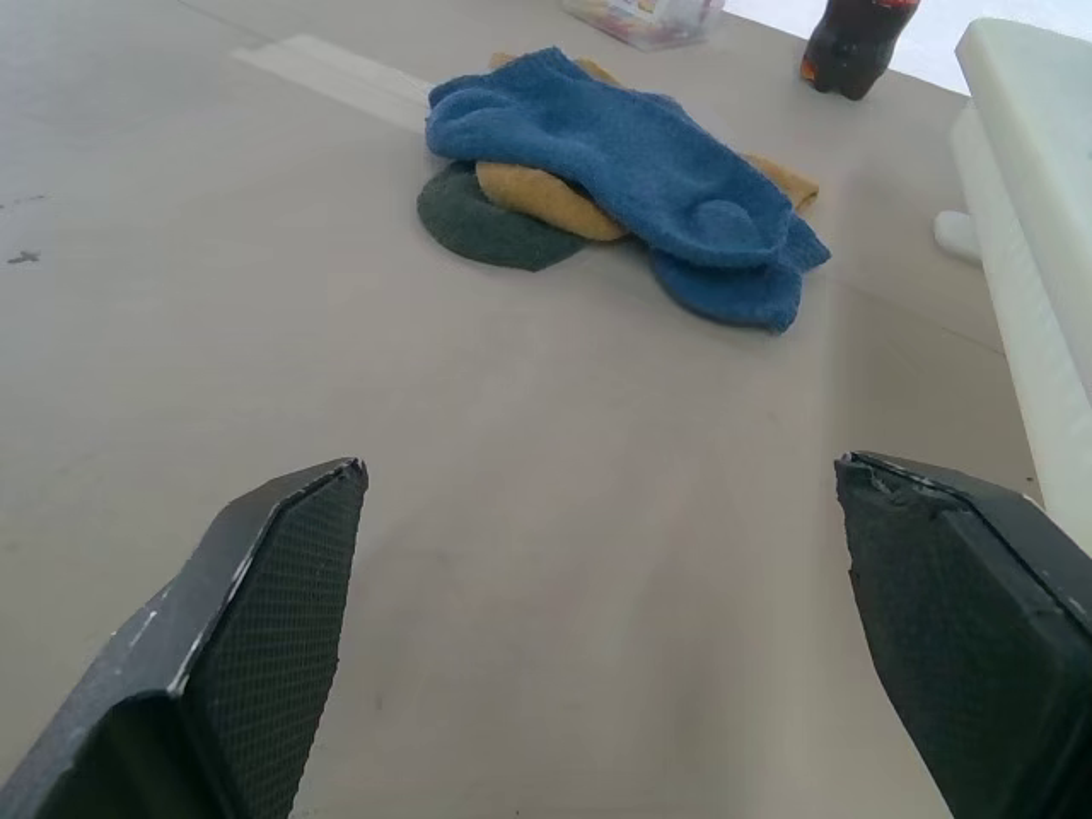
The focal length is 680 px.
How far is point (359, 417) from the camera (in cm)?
19.9
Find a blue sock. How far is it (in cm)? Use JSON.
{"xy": [691, 197], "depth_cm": 29.0}
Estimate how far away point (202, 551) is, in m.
0.07
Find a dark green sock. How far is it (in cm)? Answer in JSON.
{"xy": [475, 229], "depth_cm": 27.2}
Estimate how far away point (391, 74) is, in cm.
38.6
